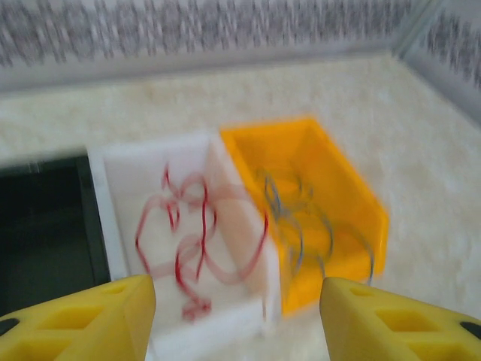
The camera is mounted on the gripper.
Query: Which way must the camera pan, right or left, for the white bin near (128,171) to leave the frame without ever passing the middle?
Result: right
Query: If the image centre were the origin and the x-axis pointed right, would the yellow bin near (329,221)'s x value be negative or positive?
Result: positive
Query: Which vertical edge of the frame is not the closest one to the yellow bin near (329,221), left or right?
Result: left
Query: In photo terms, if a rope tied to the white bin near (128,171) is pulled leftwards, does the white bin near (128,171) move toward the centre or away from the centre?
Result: away from the centre
